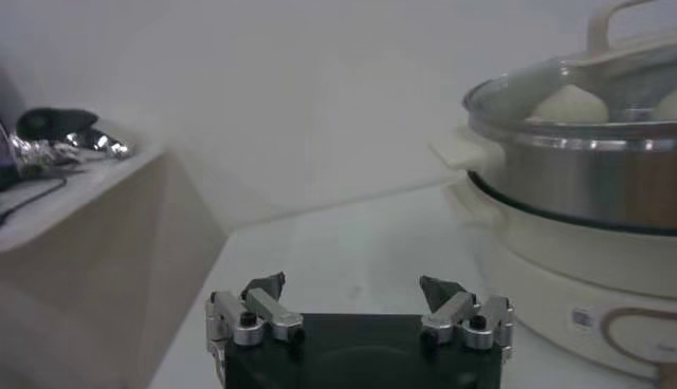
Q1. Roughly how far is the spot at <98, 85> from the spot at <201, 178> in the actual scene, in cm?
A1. The distance is about 23.7 centimetres.

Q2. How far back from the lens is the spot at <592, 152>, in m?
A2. I'd say 0.220 metres.

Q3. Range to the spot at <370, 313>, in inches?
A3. Looks like 16.6 inches.

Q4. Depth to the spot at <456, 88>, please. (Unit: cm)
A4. The depth is 60.8 centimetres.

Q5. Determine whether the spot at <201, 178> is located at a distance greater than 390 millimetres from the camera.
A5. Yes.

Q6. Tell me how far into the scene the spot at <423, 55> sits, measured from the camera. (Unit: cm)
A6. 58.7 centimetres, roughly.

